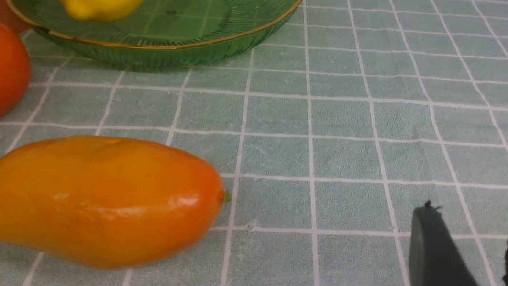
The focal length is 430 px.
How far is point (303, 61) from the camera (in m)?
0.373
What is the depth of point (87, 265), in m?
0.199
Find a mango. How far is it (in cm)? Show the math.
Pixel: (102, 198)
Opposite edges: (102, 268), (111, 137)
Apparent span = sqrt((111 - 102)^2 + (268 - 137)^2) = 131 px
Actual span ≈ 6.2 cm
Depth = focal length * actual span / apparent span = 430 * 6.2 / 131 = 20.4 cm
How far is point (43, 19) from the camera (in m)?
0.356
